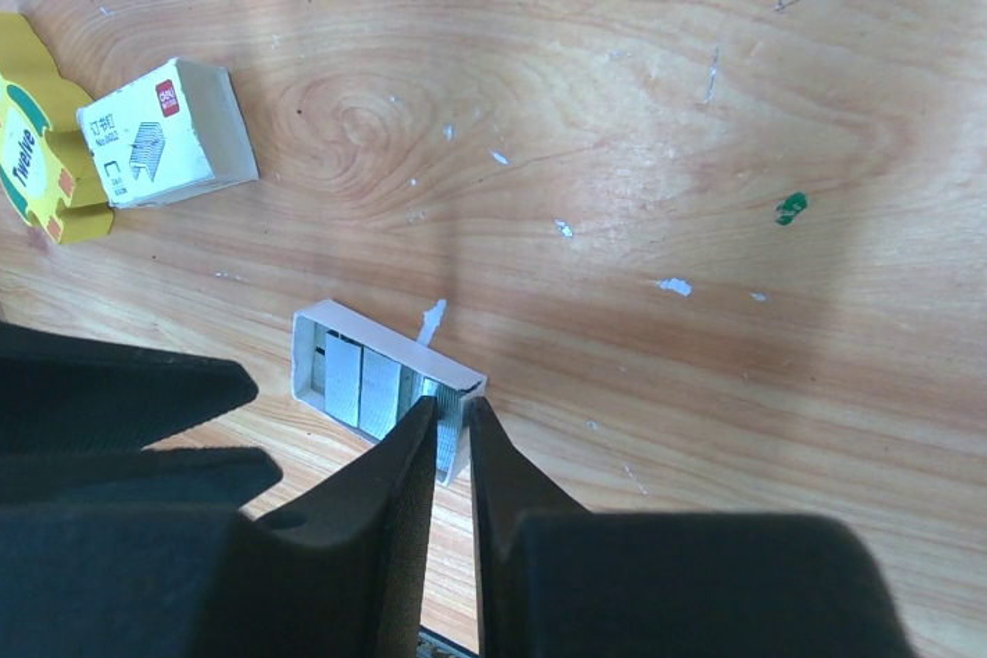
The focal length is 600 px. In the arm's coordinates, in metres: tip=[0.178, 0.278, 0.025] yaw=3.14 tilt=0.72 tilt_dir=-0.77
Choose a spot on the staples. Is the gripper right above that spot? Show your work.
Staples: pixel (358, 382)
Where the gripper would land: (477, 390)
Offset right in the picture ≈ -0.029 m
Offset up in the picture ≈ 0.000 m
Picture right, in the arm's axes = (cos(yaw), sin(yaw)) = (cos(3.14), sin(3.14)) = (-1.000, 0.002)
Picture up, in the arm's axes = (-sin(yaw), cos(yaw)) = (-0.002, -1.000)
Move = offset right × picture right + offset up × picture up = -0.029 × (-1.000, 0.002) + 0.000 × (-0.002, -1.000) = (0.029, 0.000) m
Goal = tip + move = (0.178, 0.278) + (0.029, 0.000) = (0.207, 0.278) m
Distance to move = √(0.029² + 0.000²) = 0.029 m
Lined up (within 0.02 m)? 0.029 ≥ 0.02, so no
